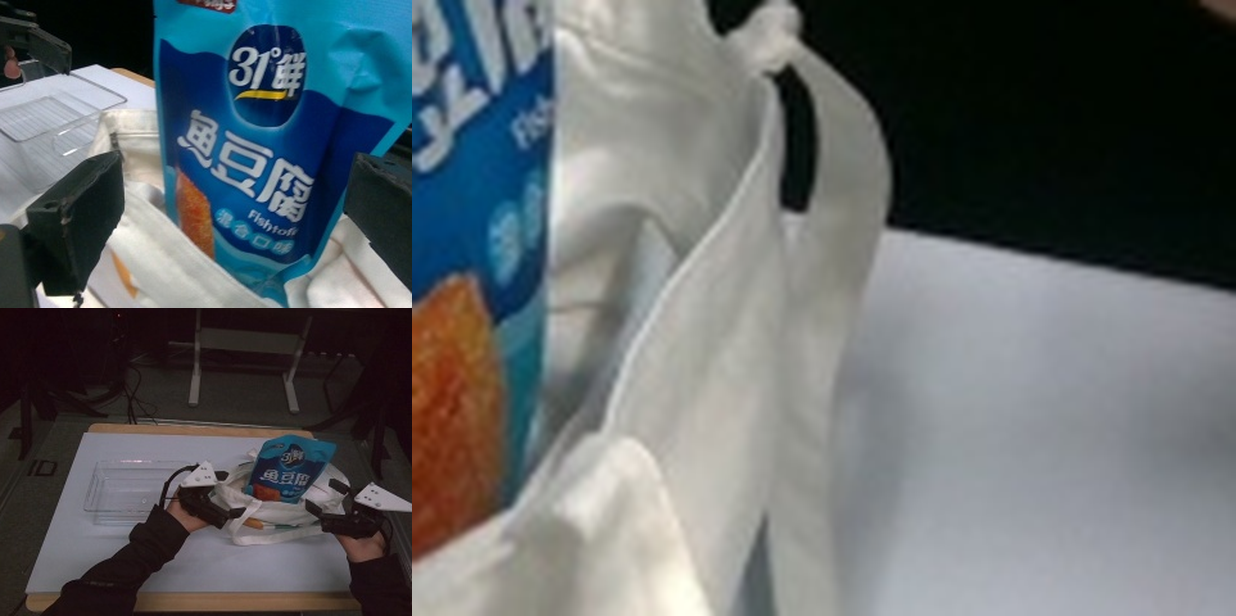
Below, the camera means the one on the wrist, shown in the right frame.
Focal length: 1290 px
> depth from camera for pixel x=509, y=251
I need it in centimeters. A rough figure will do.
25cm
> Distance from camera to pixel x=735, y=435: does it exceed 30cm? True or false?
false
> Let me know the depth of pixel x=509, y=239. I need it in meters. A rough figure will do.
0.25m
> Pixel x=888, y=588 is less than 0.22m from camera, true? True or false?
false
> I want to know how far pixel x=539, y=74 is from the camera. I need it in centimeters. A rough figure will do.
26cm
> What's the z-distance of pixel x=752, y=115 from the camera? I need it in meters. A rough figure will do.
0.32m
